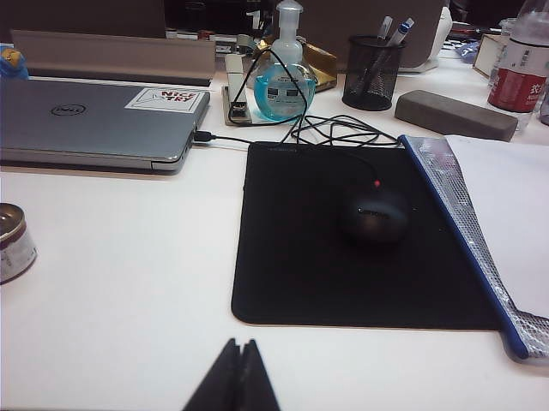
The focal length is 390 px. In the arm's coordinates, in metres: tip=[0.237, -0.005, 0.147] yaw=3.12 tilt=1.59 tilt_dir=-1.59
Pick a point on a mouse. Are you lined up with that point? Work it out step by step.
Mouse: pixel (374, 213)
Spot straight below the gripper: below the picture
Gap right in the picture ≈ 0.093 m
Gap up in the picture ≈ 0.225 m
Picture right, in the arm's axes = (cos(yaw), sin(yaw)) = (cos(3.12), sin(3.12)) = (-1.000, 0.022)
Picture up, in the arm's axes = (-sin(yaw), cos(yaw)) = (-0.022, -1.000)
Move = gap right · picture right + gap up · picture up = 0.093 · (-1.000, 0.022) + 0.225 · (-0.022, -1.000) = (-0.098, -0.223) m
Goal = tip + move = (0.237, -0.005) + (-0.098, -0.223) = (0.139, -0.228) m
Distance to move = √((-0.098)² + (-0.223)²) = 0.244 m
Lined up (within 0.02 m)? 0.244 ≥ 0.02, so no
